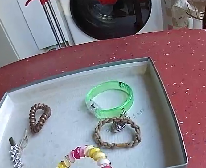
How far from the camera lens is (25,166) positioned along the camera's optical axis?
239 millimetres

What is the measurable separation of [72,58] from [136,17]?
0.844 metres

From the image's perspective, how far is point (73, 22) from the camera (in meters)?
1.199

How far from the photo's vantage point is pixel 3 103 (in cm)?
33.8

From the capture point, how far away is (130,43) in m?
0.462

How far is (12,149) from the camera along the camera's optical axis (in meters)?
0.257

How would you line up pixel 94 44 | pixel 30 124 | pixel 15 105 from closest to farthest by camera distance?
pixel 30 124 → pixel 15 105 → pixel 94 44

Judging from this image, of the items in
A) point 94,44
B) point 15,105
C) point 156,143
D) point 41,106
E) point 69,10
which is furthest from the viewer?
point 69,10

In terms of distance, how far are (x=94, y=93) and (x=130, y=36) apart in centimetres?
24.6

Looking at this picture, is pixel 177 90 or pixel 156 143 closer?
pixel 156 143

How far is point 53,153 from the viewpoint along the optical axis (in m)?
0.244

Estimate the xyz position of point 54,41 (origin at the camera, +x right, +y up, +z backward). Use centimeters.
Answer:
(-33.7, 31.4, -129.8)

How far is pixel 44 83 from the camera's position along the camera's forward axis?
0.352 metres

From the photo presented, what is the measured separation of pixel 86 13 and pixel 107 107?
100.6 cm

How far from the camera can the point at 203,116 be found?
0.797ft

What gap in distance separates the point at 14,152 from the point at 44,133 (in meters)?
0.057

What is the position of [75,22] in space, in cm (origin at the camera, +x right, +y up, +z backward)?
(-17.8, 41.3, -119.8)

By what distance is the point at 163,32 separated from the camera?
48.0cm

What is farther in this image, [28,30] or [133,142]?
[28,30]

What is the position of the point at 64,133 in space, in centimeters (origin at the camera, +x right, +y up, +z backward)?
(-5.7, -7.1, -26.9)

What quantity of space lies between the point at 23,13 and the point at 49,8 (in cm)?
32.6

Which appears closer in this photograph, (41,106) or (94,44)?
(41,106)

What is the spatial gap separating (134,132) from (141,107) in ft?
0.157
